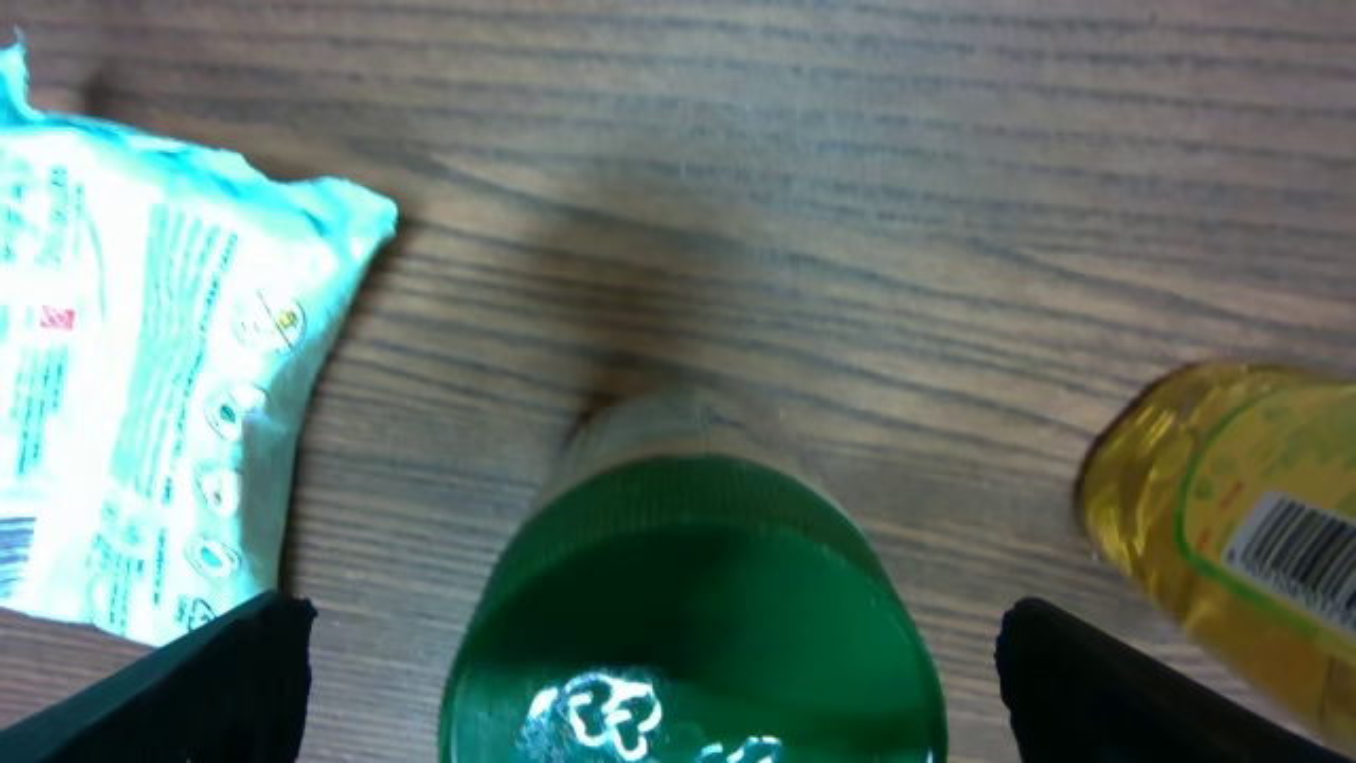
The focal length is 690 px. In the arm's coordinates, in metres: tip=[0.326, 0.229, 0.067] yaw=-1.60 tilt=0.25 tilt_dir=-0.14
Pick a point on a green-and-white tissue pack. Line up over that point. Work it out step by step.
Green-and-white tissue pack: at (185, 263)
Going straight down, the gripper lands at: (670, 630)
Offset right in the picture ~ -0.091 m
Offset up in the picture ~ 0.049 m
Picture right, in the arm's axes = (cos(yaw), sin(yaw)) = (cos(-1.60), sin(-1.60)) = (-0.029, -1.000)
Picture up, in the arm's axes = (-sin(yaw), cos(yaw)) = (1.000, -0.029)
Move = offset right * picture right + offset up * picture up = -0.091 * (-0.029, -1.000) + 0.049 * (1.000, -0.029) = (0.052, 0.090) m
New position = tip + move = (0.326, 0.229) + (0.052, 0.090) = (0.378, 0.319) m
Length of the move = sqrt(0.052**2 + 0.090**2) = 0.104 m
Lined up before the move (within 0.02 m)? 0.104 >= 0.02, so no
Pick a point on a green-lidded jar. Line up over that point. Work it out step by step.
Green-lidded jar: at (693, 634)
Going straight down, the gripper lands at: (670, 630)
Offset right in the picture ~ 0.002 m
Offset up in the picture ~ 0.013 m
Picture right, in the arm's axes = (cos(yaw), sin(yaw)) = (cos(-1.60), sin(-1.60)) = (-0.029, -1.000)
Picture up, in the arm's axes = (-sin(yaw), cos(yaw)) = (1.000, -0.029)
Move = offset right * picture right + offset up * picture up = 0.002 * (-0.029, -1.000) + 0.013 * (1.000, -0.029) = (0.013, -0.002) m
New position = tip + move = (0.326, 0.229) + (0.013, -0.002) = (0.339, 0.227) m
Length of the move = sqrt(0.013**2 + (-0.002)**2) = 0.013 m
Lined up before the move (within 0.02 m)? 0.013 < 0.02, so yes
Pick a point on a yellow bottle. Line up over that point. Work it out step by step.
Yellow bottle: at (1217, 490)
Going straight down, the gripper lands at: (670, 630)
Offset right in the picture ~ 0.107 m
Offset up in the picture ~ 0.007 m
Picture right, in the arm's axes = (cos(yaw), sin(yaw)) = (cos(-1.60), sin(-1.60)) = (-0.029, -1.000)
Picture up, in the arm's axes = (-sin(yaw), cos(yaw)) = (1.000, -0.029)
Move = offset right * picture right + offset up * picture up = 0.107 * (-0.029, -1.000) + 0.007 * (1.000, -0.029) = (0.004, -0.107) m
New position = tip + move = (0.326, 0.229) + (0.004, -0.107) = (0.330, 0.122) m
Length of the move = sqrt(0.004**2 + (-0.107)**2) = 0.107 m
Lined up before the move (within 0.02 m)? 0.107 >= 0.02, so no
